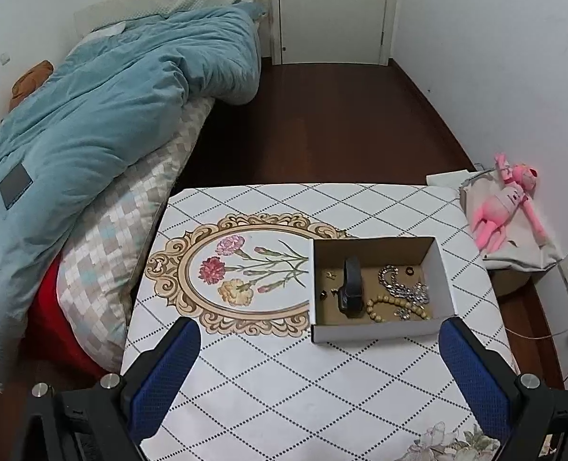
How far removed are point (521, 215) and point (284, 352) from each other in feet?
2.803

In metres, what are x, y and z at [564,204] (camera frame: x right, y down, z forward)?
(0.797, -0.081, 0.542)

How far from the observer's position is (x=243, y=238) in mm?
468

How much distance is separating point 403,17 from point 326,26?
565 millimetres

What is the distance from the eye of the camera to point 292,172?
3.993 ft

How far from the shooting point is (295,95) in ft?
5.436

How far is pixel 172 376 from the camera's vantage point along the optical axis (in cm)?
8.6

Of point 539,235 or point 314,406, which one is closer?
point 314,406

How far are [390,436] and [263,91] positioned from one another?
1858 mm

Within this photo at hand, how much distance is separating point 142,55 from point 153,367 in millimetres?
1212

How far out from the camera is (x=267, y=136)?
1.388m

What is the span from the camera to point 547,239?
0.612 metres

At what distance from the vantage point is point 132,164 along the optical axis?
1.894 ft

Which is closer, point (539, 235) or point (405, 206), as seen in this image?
point (405, 206)

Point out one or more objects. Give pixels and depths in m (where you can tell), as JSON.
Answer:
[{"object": "blue quilt", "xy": [79, 135], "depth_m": 0.432}, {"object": "white cardboard box", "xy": [377, 329], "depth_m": 0.314}, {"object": "black watch", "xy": [352, 289], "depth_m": 0.348}, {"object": "patterned table", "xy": [292, 410], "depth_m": 0.304}, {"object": "tan bead bracelet", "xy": [387, 306]}]

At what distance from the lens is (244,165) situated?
1265 millimetres

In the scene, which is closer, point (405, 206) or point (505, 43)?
point (405, 206)

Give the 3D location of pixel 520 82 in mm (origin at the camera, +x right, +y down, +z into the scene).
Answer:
(774, -512, 642)
